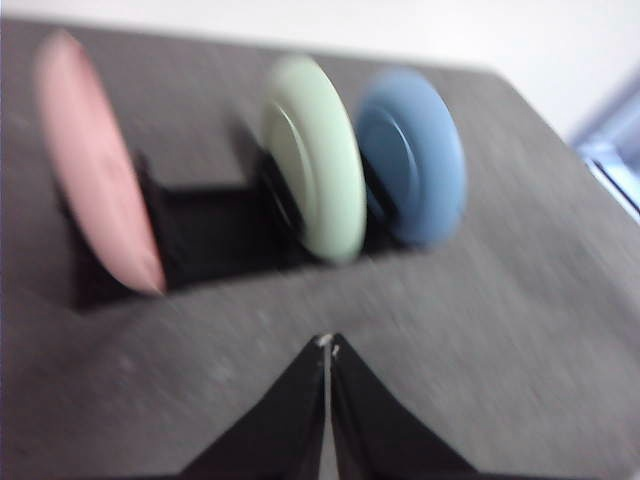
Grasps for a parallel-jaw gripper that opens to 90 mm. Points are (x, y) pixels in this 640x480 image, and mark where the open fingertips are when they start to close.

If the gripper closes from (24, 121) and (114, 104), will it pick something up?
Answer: Yes

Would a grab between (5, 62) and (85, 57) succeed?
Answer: No

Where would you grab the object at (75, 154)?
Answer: [[13, 114], [135, 128]]

